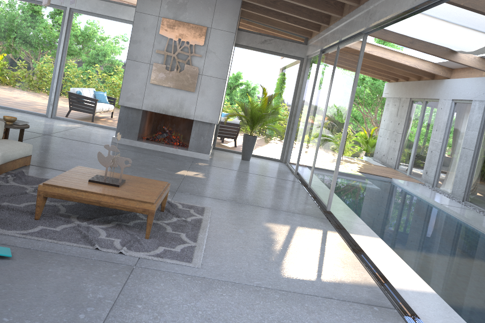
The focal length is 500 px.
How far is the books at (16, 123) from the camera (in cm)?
718.0
